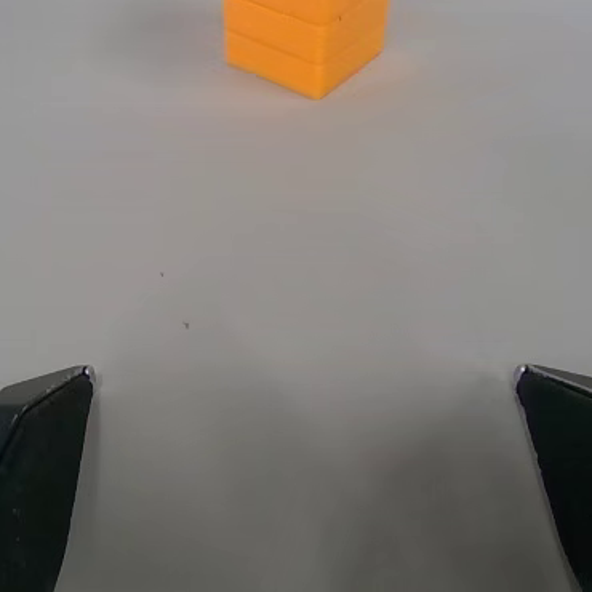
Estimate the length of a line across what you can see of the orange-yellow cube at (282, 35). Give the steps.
Actual size: about 4.3 cm
Endpoints: (224, 35), (384, 35)
Apparent size = 384 - 224 = 160 px
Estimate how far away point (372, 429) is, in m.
0.10
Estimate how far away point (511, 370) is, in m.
0.11
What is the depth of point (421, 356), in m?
0.11
